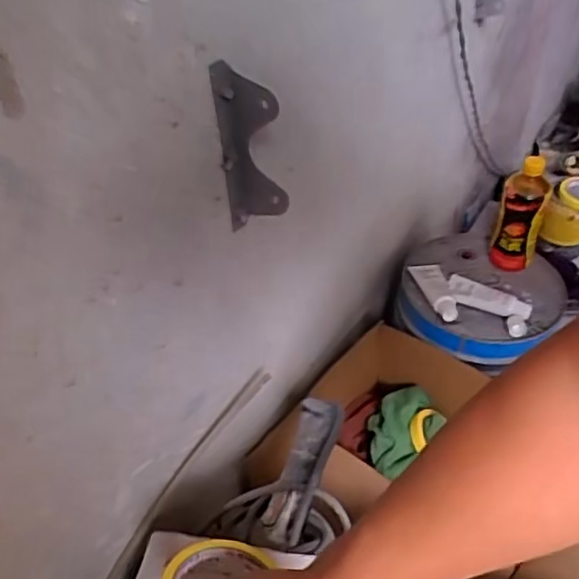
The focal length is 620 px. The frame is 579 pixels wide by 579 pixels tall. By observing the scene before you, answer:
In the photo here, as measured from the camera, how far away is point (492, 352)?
37.28 inches

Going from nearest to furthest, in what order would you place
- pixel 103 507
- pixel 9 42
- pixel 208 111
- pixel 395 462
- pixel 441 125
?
pixel 9 42
pixel 208 111
pixel 103 507
pixel 395 462
pixel 441 125

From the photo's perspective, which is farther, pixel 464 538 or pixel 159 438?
pixel 159 438

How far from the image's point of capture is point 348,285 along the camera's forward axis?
102.7 centimetres

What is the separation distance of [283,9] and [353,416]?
0.61m

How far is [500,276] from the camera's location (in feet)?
3.40

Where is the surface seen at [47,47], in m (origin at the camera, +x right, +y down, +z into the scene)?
(-0.147, -0.147, 0.379)

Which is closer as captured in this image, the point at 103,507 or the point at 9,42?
the point at 9,42

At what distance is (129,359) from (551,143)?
6.365 ft

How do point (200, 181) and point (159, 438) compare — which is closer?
point (200, 181)

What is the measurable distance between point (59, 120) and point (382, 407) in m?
0.73

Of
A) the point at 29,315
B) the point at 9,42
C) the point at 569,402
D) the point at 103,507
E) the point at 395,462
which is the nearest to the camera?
the point at 569,402

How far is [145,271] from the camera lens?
52.3 cm

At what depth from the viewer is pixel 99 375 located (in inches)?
20.46

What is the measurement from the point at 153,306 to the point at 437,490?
0.980 feet

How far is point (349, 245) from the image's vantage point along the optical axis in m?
1.00

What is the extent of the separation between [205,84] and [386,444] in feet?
2.05

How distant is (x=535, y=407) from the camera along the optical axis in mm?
329

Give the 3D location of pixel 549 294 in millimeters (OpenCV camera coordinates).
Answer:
(425, 9, 1017)

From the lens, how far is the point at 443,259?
1.08 m

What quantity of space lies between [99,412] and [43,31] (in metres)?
0.31

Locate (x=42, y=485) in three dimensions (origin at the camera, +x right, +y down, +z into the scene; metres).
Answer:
(-0.202, 0.161, 0.509)

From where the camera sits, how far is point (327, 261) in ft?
3.23
